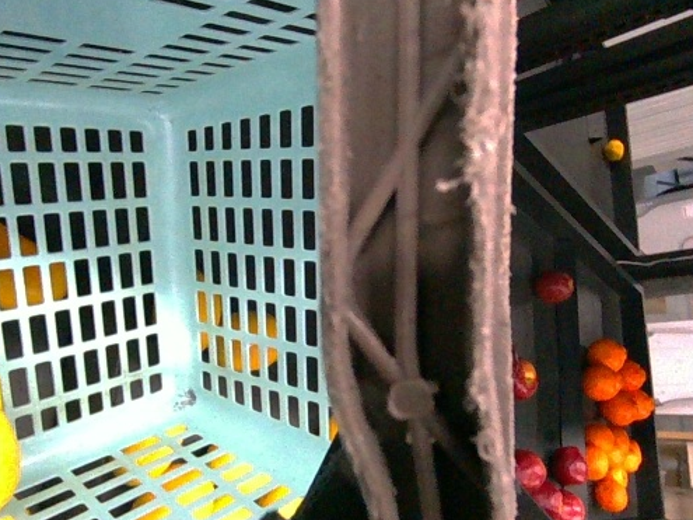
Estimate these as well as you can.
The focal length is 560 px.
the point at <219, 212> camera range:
0.331 meters
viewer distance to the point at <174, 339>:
0.363 meters
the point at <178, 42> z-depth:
0.235 meters
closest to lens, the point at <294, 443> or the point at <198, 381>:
The point at <294, 443>
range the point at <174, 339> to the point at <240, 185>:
0.117 meters
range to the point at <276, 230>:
0.302 meters
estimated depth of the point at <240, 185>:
0.317 meters
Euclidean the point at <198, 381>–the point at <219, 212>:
0.119 meters
